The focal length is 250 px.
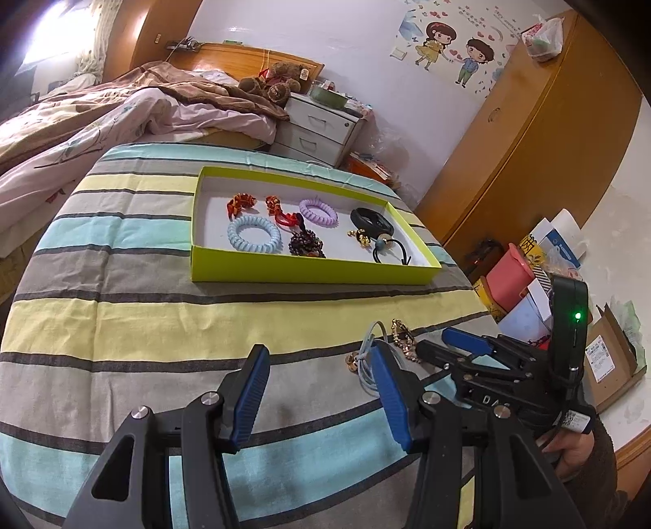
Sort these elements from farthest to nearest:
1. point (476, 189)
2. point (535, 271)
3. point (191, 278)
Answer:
1. point (476, 189)
2. point (535, 271)
3. point (191, 278)

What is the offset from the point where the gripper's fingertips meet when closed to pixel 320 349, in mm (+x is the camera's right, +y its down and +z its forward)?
(-2, 14, 54)

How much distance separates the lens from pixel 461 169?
1.106 meters

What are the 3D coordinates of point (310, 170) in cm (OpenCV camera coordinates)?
(-2.3, -20.7, 41.9)

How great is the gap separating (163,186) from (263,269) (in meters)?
0.183

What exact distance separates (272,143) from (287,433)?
1.363 meters

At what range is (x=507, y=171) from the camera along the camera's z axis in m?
0.712

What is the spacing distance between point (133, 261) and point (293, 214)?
0.562 feet

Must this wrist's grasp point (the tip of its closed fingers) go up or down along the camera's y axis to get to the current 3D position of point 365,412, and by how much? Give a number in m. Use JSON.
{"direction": "down", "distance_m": 0.056}

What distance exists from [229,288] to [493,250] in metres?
1.111

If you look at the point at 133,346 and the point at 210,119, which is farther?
the point at 210,119

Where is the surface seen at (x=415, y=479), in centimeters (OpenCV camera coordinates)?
(6.7, 14.0, 13.0)

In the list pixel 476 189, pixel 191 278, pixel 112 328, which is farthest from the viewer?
pixel 476 189

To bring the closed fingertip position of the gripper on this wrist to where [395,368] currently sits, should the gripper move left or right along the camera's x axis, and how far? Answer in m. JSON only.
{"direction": "right", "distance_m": 0.031}

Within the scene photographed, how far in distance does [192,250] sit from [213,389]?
0.093m

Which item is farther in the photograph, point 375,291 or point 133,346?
point 375,291

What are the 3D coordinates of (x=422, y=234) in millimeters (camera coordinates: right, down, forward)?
(183, -92, 428)

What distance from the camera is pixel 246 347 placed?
0.527 ft

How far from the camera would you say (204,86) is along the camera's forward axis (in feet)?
2.866

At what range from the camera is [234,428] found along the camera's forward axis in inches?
2.60

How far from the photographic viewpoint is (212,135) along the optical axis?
779 mm

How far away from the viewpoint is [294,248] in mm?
233

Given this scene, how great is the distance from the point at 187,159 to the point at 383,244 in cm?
30.8

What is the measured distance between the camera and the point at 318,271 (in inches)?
8.39

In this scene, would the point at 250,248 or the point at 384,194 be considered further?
the point at 384,194

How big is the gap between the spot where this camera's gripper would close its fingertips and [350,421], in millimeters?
64

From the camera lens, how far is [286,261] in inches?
7.48
